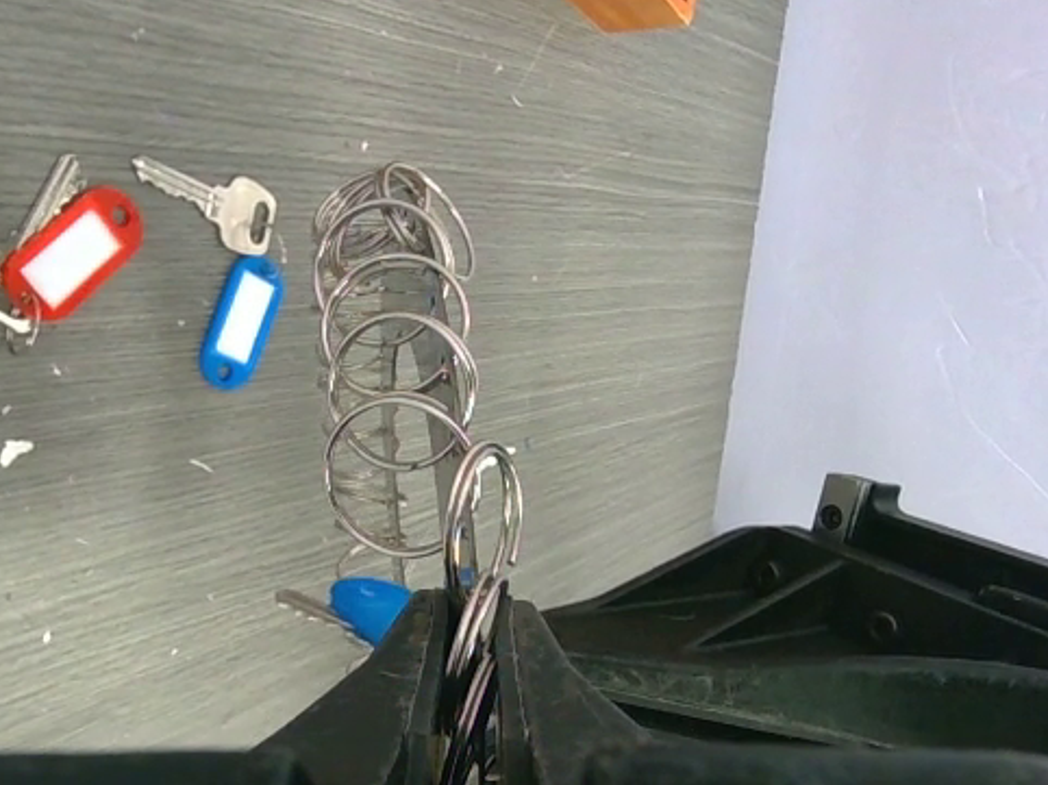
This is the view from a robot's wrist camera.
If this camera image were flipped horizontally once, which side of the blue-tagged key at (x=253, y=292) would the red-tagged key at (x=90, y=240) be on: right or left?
right
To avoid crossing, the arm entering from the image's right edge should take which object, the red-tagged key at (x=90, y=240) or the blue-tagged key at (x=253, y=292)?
the blue-tagged key
